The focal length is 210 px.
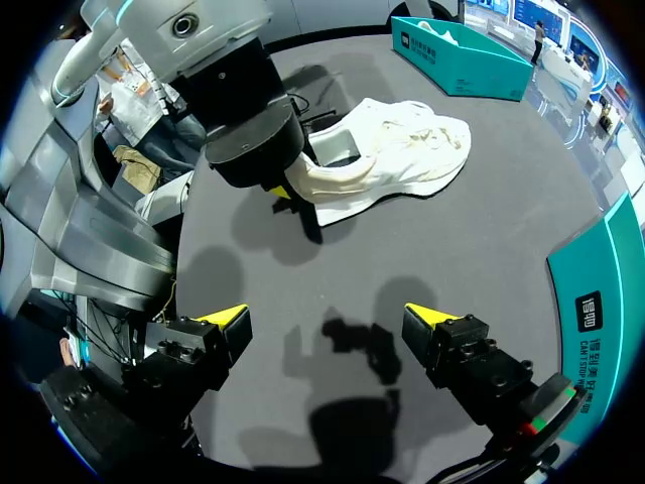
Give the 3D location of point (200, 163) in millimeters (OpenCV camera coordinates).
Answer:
(-293, -158, 412)

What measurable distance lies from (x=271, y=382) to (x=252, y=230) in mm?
220

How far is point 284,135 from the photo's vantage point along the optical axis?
4.62 inches

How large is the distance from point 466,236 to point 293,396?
0.305 meters

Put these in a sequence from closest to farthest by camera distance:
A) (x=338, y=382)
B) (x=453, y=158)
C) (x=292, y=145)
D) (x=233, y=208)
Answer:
(x=292, y=145) → (x=338, y=382) → (x=453, y=158) → (x=233, y=208)

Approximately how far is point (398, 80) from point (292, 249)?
0.487 meters

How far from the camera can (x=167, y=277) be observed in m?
0.544

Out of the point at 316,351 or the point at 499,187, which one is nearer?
the point at 316,351

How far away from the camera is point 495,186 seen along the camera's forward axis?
0.265 m

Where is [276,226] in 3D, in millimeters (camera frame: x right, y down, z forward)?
(-74, -9, 304)

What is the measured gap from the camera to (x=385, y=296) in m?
0.239

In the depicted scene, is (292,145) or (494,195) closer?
(292,145)

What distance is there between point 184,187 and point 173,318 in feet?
1.659

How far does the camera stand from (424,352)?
0.262 feet

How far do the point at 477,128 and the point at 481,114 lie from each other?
0.234ft

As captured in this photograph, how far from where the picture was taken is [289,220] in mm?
305

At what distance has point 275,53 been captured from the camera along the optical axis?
2.219 feet

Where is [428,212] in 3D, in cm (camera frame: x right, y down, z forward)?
(13.9, -2.8, 27.0)

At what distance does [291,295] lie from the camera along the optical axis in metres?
0.260

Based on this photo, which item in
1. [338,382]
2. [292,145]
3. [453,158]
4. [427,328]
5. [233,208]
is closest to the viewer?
[427,328]

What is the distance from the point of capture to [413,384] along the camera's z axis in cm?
18.7

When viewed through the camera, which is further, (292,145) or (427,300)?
(427,300)

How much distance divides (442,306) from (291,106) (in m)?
0.256
